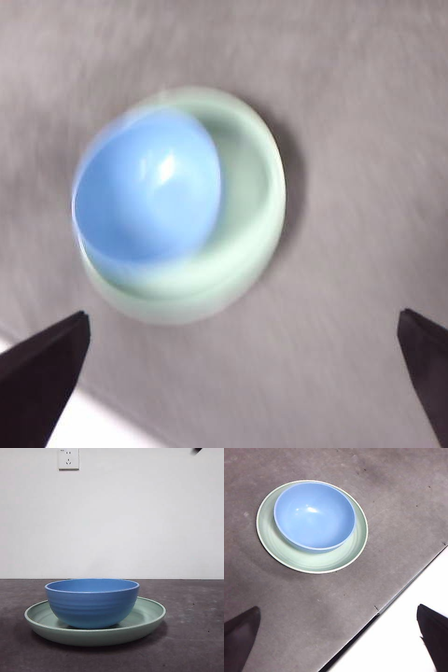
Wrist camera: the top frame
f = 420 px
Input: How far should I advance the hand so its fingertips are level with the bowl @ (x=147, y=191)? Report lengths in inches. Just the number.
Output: 10.3
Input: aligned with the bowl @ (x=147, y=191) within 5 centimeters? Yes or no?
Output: No.
